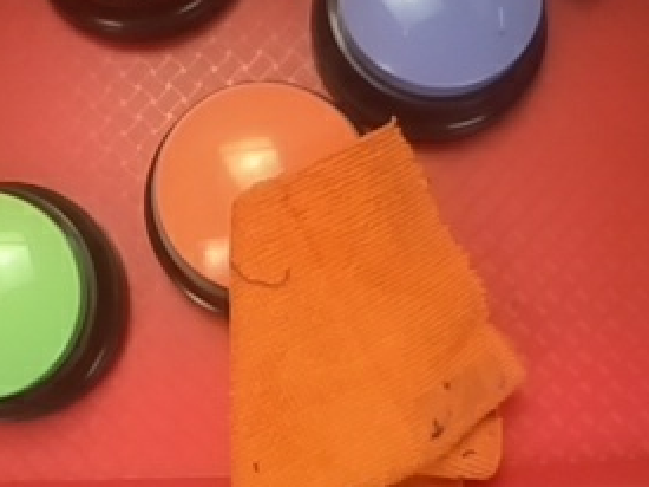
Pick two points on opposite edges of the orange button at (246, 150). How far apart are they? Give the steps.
Actual span ≈ 7.1 cm
Opposite edges: (163, 252), (298, 88)
Span in the image = √((298 - 163)² + (252 - 88)²) = 212 px
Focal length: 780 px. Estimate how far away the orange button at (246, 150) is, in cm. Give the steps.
Distance = focal length · actual span / span in the image = 780 · 7.1 / 212 = 26.1 cm
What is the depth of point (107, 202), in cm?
29.0
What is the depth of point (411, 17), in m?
0.258
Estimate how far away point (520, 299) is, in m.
0.291
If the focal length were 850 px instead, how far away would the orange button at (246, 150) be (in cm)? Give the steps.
Distance = focal length · actual span / span in the image = 850 · 7.1 / 212 = 28.5 cm
